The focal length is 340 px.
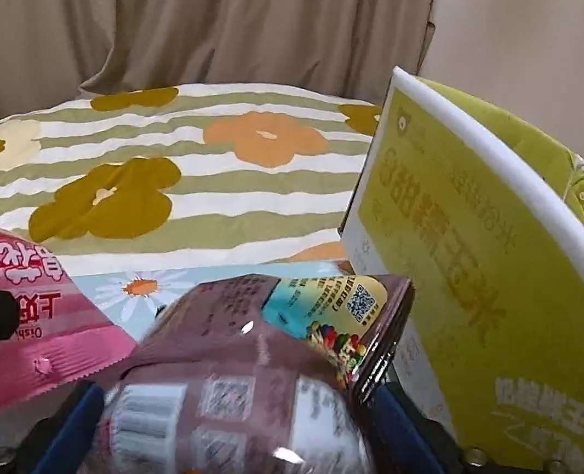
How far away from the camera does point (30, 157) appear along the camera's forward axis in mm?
613

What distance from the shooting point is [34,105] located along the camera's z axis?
37.23 inches

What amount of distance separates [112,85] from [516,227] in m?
1.27

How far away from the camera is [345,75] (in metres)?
1.23

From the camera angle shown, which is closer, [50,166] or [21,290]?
[21,290]

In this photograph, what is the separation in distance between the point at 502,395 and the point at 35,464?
0.14 meters

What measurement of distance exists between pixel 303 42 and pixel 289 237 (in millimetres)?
938

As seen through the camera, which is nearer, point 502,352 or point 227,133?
point 502,352

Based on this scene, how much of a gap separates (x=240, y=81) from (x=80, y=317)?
120.3 centimetres

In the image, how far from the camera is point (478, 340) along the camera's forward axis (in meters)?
0.10

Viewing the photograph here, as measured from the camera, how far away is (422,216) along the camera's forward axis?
13.8 cm

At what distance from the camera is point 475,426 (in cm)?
9.8

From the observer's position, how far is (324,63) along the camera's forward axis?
1.19 meters

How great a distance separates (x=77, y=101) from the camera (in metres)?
0.82

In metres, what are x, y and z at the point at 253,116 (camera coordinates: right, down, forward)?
(-0.091, -0.319, 0.846)

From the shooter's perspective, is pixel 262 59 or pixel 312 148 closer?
pixel 312 148

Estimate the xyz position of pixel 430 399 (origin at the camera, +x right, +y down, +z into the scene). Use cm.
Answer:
(6.5, 6.9, 12.9)
